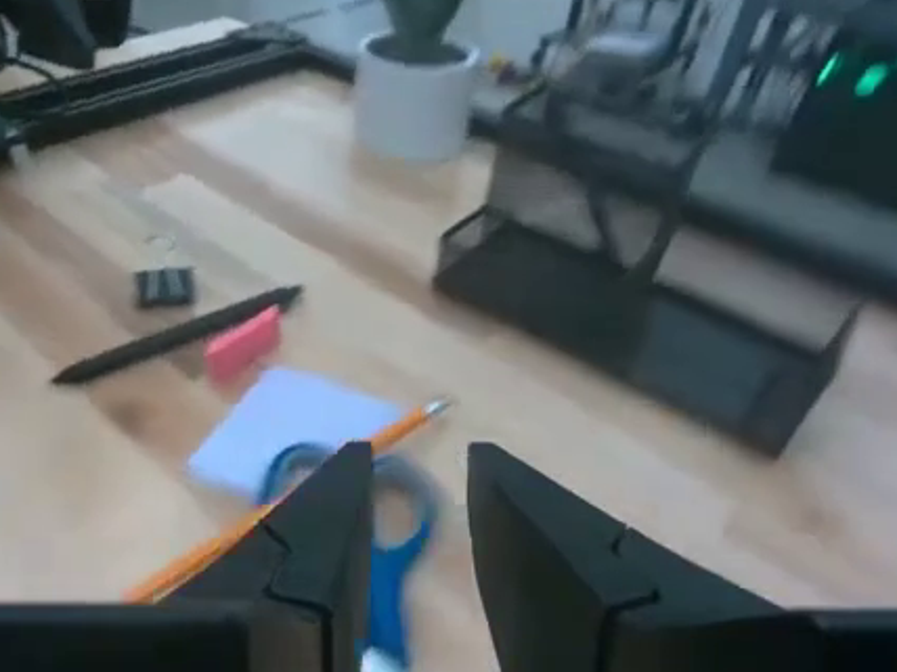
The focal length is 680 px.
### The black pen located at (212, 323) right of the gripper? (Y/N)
N

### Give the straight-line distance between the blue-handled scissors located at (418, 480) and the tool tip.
196mm

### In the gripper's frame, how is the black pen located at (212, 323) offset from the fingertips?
left 91mm, down 64mm, forward 261mm

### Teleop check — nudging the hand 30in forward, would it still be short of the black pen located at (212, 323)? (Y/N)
N

